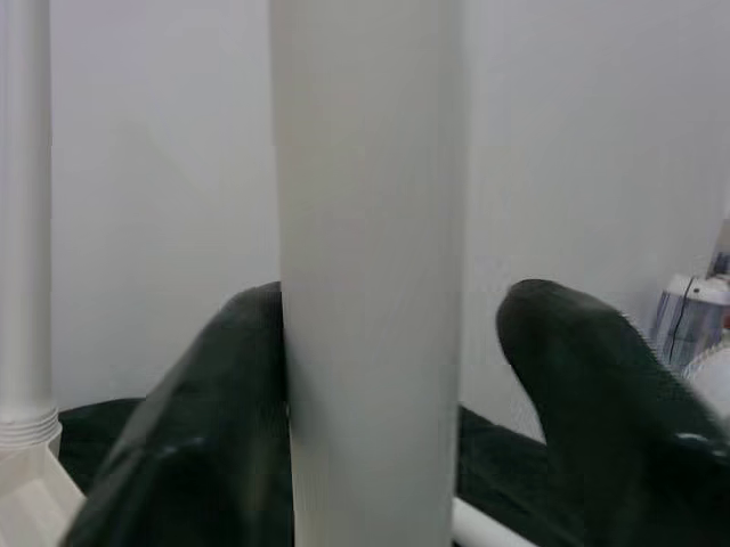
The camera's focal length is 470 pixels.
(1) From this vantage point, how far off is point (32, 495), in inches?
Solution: 14.5in
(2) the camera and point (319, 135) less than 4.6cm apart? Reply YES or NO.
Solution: NO
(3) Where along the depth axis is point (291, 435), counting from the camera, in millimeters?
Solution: 83mm
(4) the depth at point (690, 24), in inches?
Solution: 32.8in
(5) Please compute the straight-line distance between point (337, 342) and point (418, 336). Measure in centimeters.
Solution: 1.3cm
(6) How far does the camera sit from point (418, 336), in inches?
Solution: 2.8in
